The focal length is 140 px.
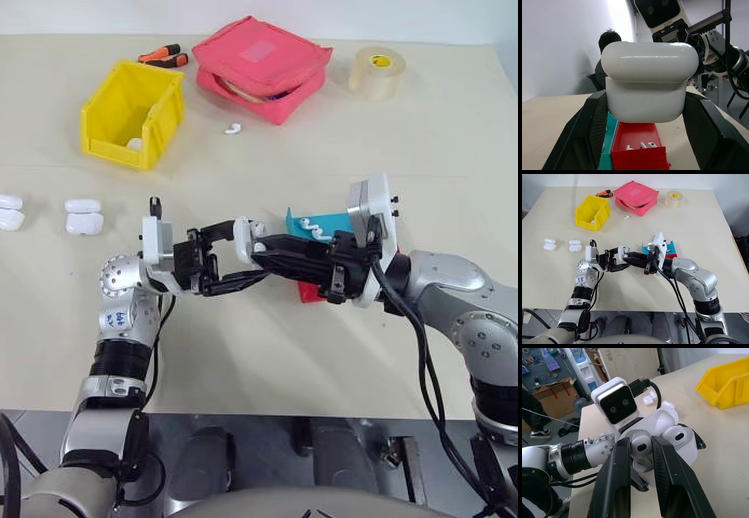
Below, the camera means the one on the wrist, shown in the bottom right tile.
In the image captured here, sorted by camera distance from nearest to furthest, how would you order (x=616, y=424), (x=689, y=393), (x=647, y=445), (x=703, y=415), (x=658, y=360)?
(x=647, y=445)
(x=616, y=424)
(x=703, y=415)
(x=689, y=393)
(x=658, y=360)

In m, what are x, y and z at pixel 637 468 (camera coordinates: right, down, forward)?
(0.003, 0.031, 0.122)

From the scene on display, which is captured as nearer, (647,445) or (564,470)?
(647,445)

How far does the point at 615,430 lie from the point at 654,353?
105.3 centimetres

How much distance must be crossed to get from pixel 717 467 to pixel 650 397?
354 millimetres

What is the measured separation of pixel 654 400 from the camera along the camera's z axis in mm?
521

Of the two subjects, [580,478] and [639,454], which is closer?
[639,454]

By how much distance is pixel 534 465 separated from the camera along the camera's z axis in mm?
226

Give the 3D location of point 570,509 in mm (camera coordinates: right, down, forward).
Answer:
(-116, 142, 257)

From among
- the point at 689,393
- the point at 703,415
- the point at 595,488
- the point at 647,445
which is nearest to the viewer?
the point at 595,488

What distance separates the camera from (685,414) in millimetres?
399

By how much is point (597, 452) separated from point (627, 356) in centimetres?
98.0

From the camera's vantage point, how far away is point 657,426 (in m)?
0.12

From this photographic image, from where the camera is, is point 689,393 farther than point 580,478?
Yes

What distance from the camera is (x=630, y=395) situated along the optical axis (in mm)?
181

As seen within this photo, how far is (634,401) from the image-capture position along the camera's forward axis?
7.40 inches

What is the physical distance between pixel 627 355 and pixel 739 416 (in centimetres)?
92.8

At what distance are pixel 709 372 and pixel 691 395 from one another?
0.279ft

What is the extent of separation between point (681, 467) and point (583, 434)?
0.47 metres

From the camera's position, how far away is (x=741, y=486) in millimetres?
202

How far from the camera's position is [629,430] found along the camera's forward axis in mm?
121

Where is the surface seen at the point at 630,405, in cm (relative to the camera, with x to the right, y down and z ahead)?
(-0.5, -3.6, 18.7)

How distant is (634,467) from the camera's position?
0.404 feet
